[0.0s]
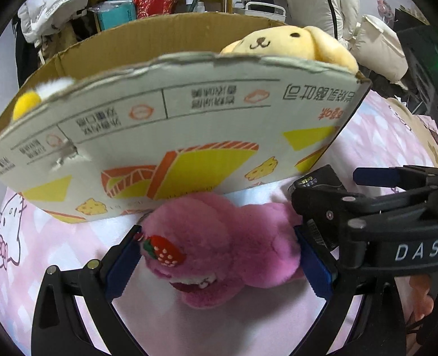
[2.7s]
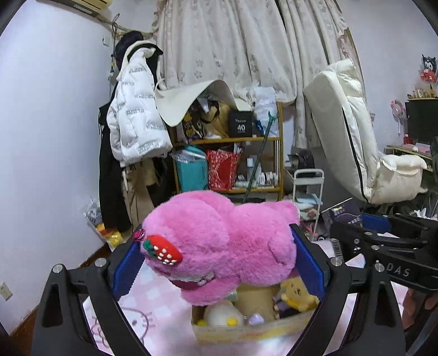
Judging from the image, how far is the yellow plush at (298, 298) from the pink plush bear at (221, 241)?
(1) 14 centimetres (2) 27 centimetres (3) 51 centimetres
2
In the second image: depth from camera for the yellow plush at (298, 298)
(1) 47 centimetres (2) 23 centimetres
2
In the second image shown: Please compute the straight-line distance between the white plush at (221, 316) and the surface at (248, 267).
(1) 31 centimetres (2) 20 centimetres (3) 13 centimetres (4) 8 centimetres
2
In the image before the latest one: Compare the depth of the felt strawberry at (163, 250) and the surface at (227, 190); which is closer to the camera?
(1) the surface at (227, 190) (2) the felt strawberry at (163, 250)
2
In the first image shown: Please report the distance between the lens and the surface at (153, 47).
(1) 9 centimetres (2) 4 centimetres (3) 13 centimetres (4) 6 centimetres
3
